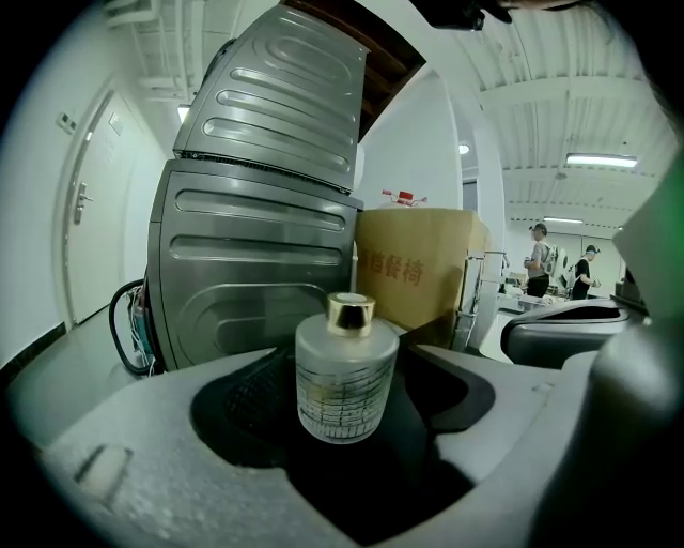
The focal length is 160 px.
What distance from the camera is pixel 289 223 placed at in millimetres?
362

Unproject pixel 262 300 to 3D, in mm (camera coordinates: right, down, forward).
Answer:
(-192, 67, 350)

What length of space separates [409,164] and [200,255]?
1.424 m

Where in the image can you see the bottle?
[344, 373]

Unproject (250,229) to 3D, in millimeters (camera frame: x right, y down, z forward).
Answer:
(-201, -90, 312)

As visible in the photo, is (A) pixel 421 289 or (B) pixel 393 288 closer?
(A) pixel 421 289

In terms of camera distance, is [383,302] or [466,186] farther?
[466,186]

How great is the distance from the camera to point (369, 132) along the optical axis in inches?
55.28

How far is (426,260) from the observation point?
0.502 meters

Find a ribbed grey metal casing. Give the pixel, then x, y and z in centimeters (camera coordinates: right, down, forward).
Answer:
(257, 268), at (-19.4, -0.8, 33.3)

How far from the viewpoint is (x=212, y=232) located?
10.48 inches

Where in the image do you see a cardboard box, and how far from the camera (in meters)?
[416,268], 0.533 meters

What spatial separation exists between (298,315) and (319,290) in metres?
0.086

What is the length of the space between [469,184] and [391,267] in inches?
272.78

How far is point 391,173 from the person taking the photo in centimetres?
124.1

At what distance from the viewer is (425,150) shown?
974mm

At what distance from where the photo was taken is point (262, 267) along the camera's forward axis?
1.117ft

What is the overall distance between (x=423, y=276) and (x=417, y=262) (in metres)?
0.053

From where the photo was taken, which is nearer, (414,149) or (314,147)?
(314,147)

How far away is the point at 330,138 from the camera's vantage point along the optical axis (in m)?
0.377
